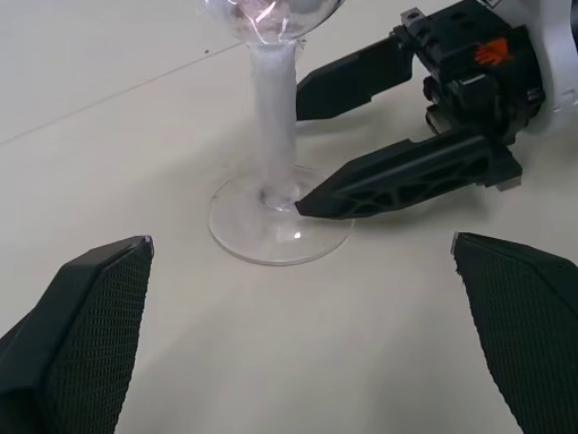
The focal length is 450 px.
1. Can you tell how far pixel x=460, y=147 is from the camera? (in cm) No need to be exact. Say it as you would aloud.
sixteen centimetres
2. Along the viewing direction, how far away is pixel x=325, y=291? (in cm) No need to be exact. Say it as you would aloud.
seventeen centimetres
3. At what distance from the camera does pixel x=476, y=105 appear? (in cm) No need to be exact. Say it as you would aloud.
seventeen centimetres
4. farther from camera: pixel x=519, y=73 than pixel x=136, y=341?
yes
